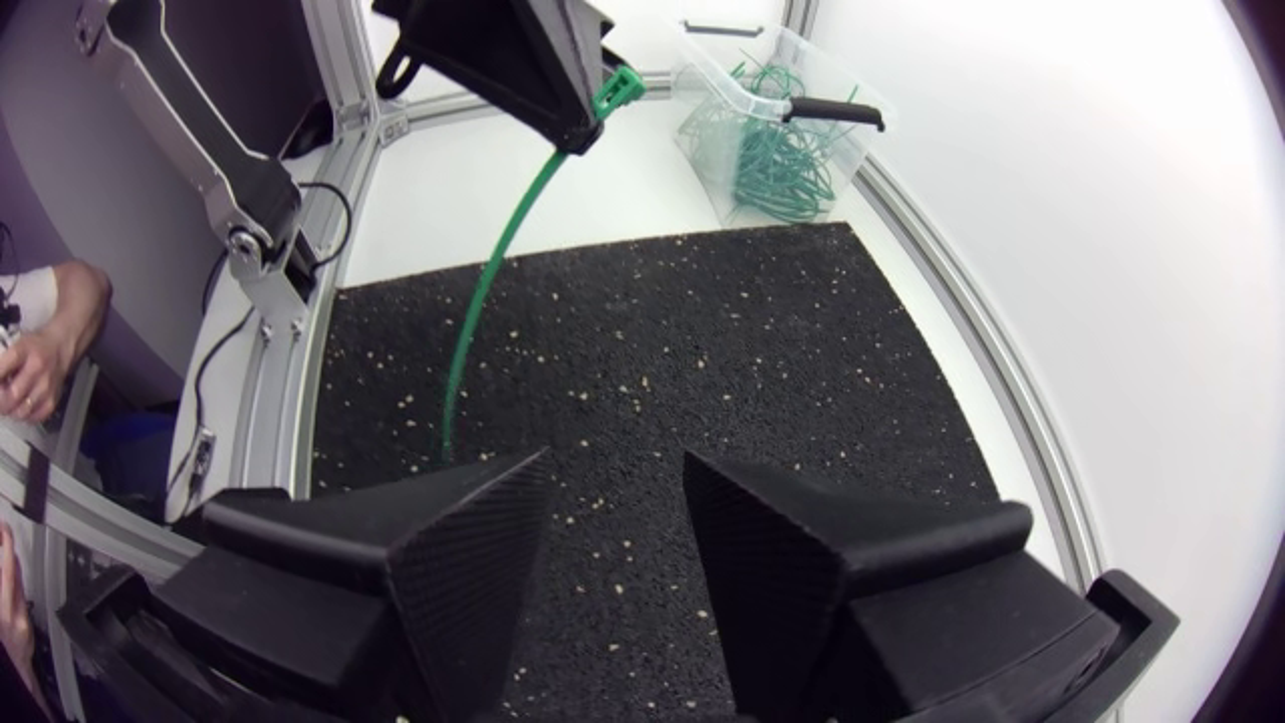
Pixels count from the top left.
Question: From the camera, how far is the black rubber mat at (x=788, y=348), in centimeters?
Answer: Approximately 39.0 cm.

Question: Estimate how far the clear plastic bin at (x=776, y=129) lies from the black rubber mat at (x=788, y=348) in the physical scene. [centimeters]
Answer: Approximately 20.5 cm.

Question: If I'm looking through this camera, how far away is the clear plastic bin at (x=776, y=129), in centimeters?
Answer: Approximately 37.9 cm.

